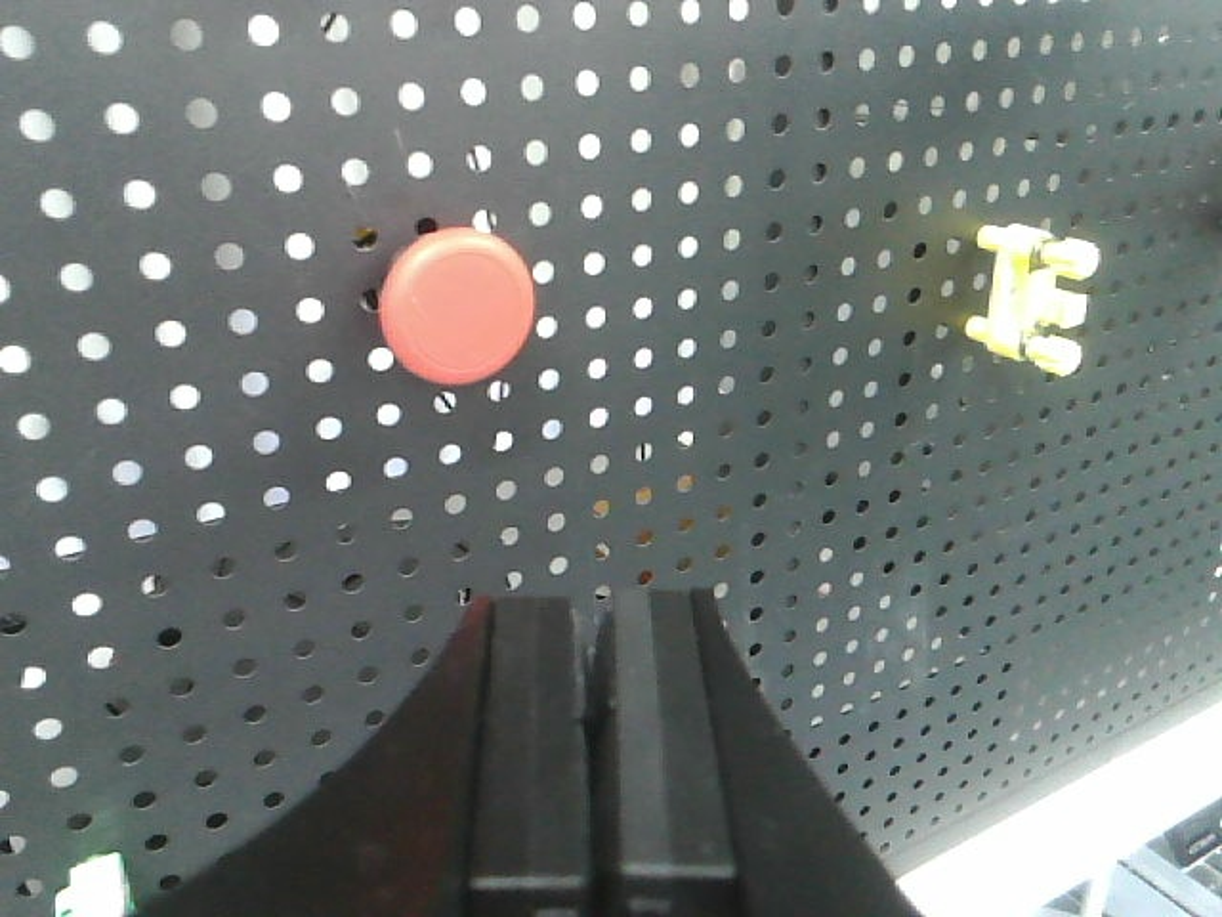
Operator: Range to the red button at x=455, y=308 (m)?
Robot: 0.225
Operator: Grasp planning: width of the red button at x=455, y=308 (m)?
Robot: 0.039
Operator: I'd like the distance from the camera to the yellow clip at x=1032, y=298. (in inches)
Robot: 12.1
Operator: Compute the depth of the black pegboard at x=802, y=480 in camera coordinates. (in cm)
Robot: 33.2
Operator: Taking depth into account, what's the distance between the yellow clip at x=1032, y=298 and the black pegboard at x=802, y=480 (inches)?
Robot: 3.7
